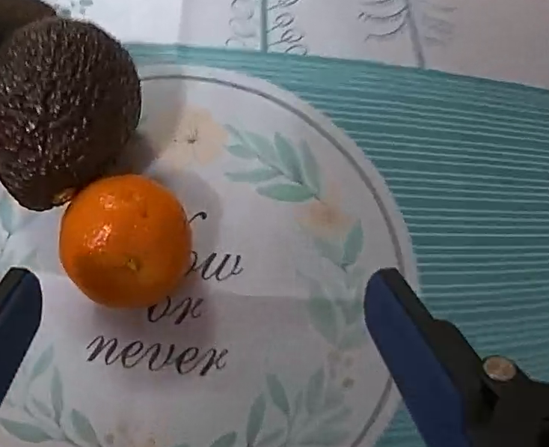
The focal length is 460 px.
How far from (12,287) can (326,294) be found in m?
0.116

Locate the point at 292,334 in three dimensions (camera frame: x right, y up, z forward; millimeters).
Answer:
(8, -43, 173)

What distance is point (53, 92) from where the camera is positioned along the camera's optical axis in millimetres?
127

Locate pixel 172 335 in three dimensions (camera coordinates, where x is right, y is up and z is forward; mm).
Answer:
(-37, -43, 166)

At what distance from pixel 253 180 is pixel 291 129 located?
0.028 m

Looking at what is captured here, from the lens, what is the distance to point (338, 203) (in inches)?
7.40

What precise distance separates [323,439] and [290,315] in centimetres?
5.2

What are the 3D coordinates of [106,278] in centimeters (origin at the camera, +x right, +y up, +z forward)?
(-5.2, -1.8, 13.7)

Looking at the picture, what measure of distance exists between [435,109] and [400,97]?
1.9 cm

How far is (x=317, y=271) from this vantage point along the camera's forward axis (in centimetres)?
18.0

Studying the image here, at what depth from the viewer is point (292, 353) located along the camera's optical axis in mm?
171

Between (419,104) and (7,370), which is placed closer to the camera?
(7,370)

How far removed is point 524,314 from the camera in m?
0.187

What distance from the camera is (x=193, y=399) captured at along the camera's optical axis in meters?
0.162

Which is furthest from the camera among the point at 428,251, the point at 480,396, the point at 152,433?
the point at 428,251

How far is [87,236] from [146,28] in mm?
116

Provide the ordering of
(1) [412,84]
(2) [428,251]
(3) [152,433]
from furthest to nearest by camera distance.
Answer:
(1) [412,84] > (2) [428,251] > (3) [152,433]

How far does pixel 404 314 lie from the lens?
0.102 meters

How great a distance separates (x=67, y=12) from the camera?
194mm

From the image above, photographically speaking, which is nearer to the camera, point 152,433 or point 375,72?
point 152,433

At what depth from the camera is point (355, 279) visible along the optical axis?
0.594 feet

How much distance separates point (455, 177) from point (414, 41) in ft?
0.242

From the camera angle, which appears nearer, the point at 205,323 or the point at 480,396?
the point at 480,396
